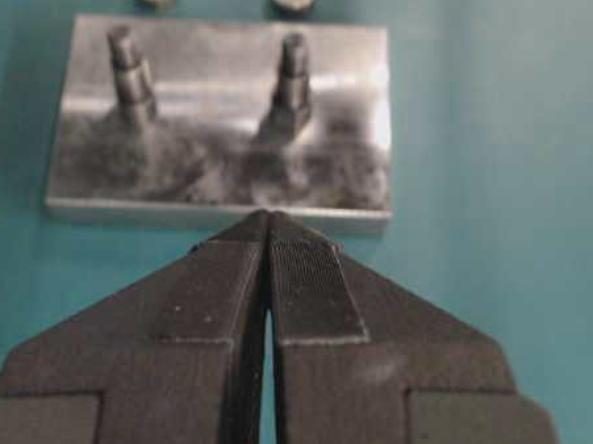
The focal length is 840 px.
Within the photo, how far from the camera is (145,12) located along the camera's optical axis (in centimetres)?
37.3

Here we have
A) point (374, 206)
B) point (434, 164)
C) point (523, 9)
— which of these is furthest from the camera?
point (523, 9)

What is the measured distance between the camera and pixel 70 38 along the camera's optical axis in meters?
0.368

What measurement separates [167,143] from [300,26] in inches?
2.98

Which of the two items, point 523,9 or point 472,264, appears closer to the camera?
point 472,264

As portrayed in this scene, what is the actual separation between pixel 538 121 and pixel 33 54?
0.725ft

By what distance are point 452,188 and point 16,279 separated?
177mm

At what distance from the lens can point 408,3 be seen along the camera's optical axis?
381 mm

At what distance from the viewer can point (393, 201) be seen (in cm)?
34.0

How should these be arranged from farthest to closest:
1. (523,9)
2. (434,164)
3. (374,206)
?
(523,9) > (434,164) > (374,206)

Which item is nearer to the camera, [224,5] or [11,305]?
[11,305]

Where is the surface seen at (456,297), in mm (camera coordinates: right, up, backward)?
(62, -29, -324)

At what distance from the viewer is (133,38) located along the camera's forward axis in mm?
298

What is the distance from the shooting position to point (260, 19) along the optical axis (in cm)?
37.4

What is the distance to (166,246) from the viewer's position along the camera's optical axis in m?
0.329

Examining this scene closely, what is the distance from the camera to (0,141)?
34.6 cm

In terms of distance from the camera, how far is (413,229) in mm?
335

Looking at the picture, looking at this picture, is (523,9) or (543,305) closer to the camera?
(543,305)

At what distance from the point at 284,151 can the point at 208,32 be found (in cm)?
6.5

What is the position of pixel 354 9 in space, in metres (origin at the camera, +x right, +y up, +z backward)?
(0.026, 0.097, -0.379)

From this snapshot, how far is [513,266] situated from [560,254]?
20 mm

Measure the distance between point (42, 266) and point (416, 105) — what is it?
168 mm

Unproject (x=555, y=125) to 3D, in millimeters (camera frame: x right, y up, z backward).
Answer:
(111, 41, -357)
